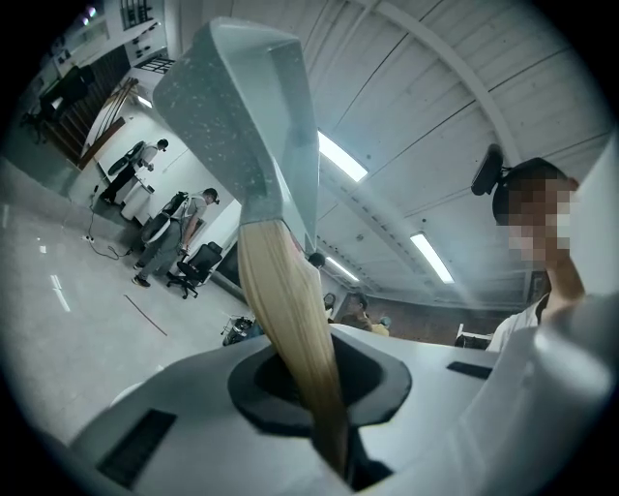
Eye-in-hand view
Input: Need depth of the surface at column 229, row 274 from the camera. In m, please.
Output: 4.485 meters
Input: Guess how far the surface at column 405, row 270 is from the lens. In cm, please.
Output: 289.0 centimeters
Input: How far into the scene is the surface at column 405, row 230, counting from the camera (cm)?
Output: 205.8 centimeters
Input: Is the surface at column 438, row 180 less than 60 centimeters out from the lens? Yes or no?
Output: no
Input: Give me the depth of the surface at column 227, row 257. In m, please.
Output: 4.520 meters
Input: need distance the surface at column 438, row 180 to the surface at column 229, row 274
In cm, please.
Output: 547.9 centimeters
